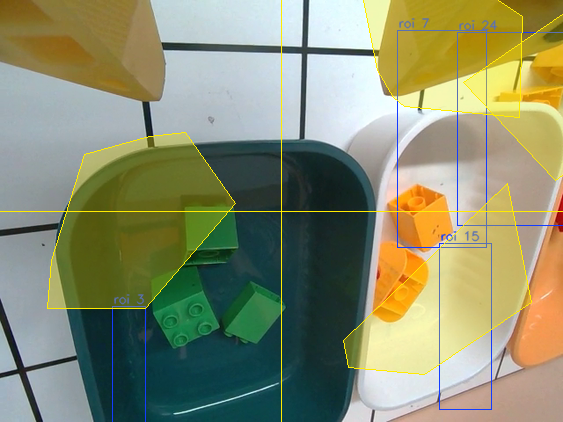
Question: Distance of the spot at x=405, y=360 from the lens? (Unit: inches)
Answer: 12.8

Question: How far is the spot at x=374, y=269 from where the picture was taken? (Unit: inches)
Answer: 8.7

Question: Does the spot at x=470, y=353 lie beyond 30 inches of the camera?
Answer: No.

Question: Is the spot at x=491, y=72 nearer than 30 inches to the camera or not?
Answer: Yes.

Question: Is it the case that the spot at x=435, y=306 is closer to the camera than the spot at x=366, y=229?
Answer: No.

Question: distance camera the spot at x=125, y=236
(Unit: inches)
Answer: 8.7

